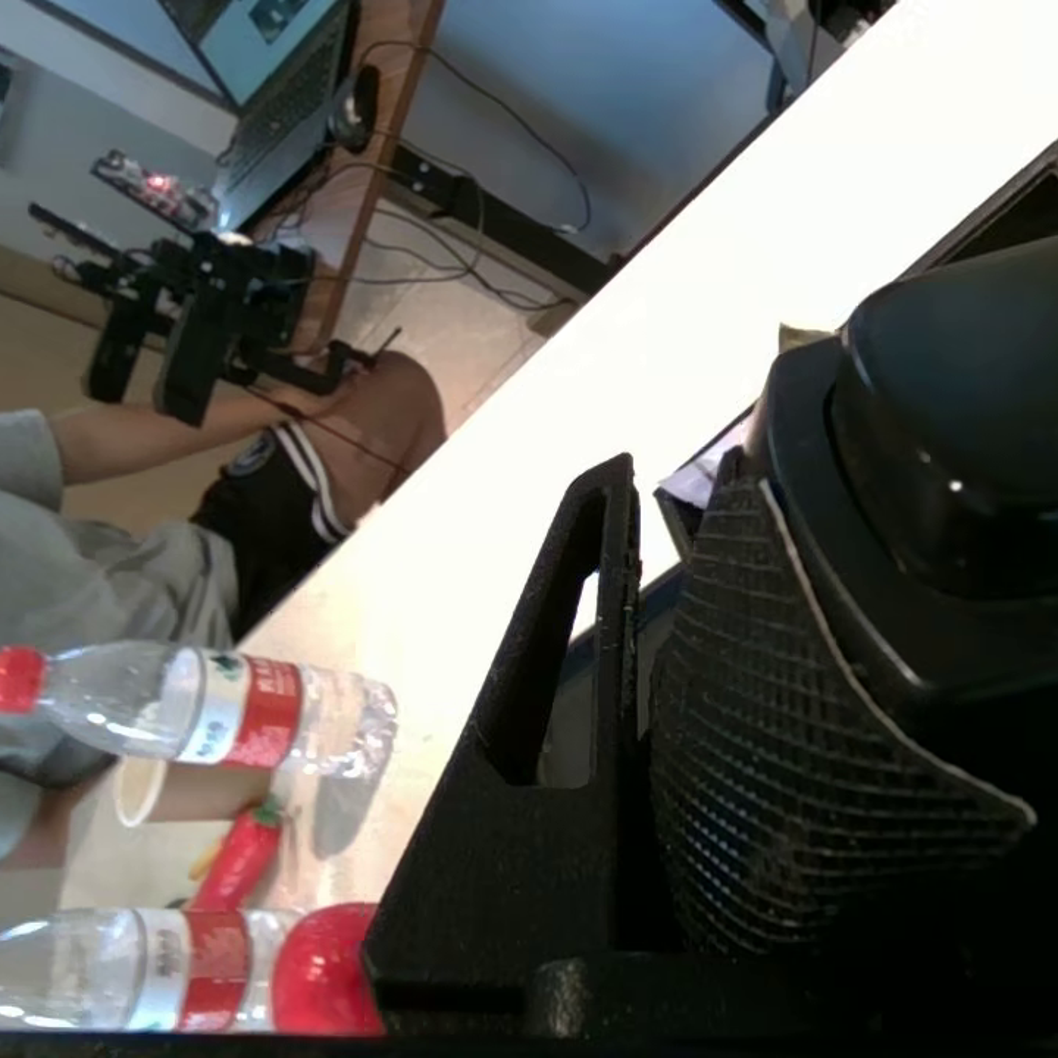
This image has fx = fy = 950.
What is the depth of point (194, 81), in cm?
159.2
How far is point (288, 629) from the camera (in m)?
0.741
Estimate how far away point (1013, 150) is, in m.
0.358
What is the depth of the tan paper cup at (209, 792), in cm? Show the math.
Real span ≈ 10.3 cm
Opposite edges: (113, 792), (268, 792)
Span in pixels = 268 - 113 = 155 px
Distance = focal length × real span / span in pixels = 950 × 10.3 / 155 = 63.1 cm
